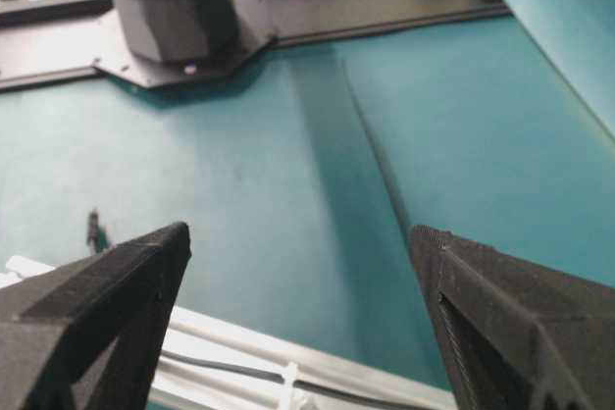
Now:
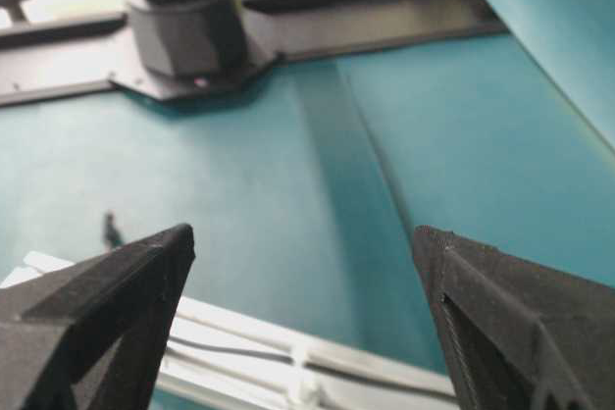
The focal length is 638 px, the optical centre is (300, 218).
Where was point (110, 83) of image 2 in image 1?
[95, 70]
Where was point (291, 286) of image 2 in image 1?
[284, 291]
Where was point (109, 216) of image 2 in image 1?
[93, 214]
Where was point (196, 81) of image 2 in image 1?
[184, 68]
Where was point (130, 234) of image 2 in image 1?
[115, 235]
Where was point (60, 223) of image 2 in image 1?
[43, 221]
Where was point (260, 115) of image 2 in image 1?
[252, 104]
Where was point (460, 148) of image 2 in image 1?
[460, 141]
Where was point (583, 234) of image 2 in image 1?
[587, 235]
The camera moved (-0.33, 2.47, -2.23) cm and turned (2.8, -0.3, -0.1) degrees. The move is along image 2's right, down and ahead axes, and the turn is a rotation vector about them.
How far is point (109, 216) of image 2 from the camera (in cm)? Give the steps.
Match in image 1: (93, 214)
Lens distortion: small
Corrected for the turn = (93, 214) rotated by (-2.8, 0.3, 0.1) degrees = (96, 245)
Parallax in y = 245 - 216 = 29 px
Pixels from centre = 245 - 218 = 27 px
Depth = (focal length * move down - pixels from centre * move ahead) / parallax = (638 * 2.47 - 27 * (-2.23)) / 29 = (1575.86 - (-60.21)) / 29 = 1636.07 / 29 = 56.4 cm
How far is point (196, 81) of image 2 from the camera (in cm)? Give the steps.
Match in image 1: (184, 68)
Lens distortion: small
Corrected for the turn = (184, 68) rotated by (-2.8, 0.3, 0.1) degrees = (189, 100)
Parallax in y = 100 - 81 = 19 px
Pixels from centre = 100 - 218 = -118 px
Depth = (focal length * move down - pixels from centre * move ahead) / parallax = (638 * 2.47 - (-118) * (-2.23)) / 19 = (1575.86 - 263.14) / 19 = 1312.72 / 19 = 69.1 cm
